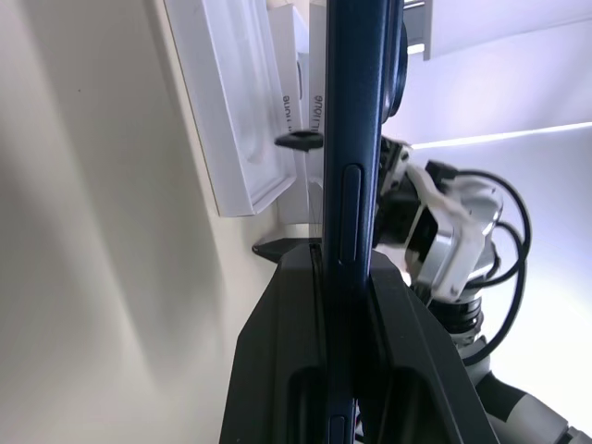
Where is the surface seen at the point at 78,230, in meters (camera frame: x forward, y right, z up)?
(0.115, -0.069, -0.002)

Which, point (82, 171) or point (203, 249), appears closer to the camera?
point (82, 171)

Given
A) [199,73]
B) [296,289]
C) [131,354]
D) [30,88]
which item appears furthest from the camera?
[199,73]

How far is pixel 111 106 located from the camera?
5.11 inches

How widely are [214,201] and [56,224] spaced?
3.65 inches

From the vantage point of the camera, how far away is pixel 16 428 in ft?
0.311

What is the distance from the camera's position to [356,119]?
0.064 m

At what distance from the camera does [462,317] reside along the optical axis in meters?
0.337

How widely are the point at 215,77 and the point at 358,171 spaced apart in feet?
0.456

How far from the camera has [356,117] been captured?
2.52 inches

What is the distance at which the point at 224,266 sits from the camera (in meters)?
0.200

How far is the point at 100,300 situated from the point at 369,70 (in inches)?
4.37

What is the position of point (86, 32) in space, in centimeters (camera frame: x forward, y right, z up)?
(12.1, -7.1, 6.4)

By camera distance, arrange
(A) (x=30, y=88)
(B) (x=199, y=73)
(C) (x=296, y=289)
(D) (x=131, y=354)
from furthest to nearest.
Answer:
1. (B) (x=199, y=73)
2. (D) (x=131, y=354)
3. (A) (x=30, y=88)
4. (C) (x=296, y=289)

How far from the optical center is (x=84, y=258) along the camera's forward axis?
0.382 feet

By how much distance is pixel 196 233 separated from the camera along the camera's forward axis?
6.97 inches

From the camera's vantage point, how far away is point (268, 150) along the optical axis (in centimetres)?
27.3

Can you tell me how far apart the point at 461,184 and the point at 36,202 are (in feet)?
0.890

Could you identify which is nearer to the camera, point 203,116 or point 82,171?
point 82,171

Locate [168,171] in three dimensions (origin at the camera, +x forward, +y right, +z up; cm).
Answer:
(16.0, -5.6, 2.3)

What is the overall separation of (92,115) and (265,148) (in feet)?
0.501

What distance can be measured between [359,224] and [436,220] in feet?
0.503

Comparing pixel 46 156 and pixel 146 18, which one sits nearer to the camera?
pixel 46 156
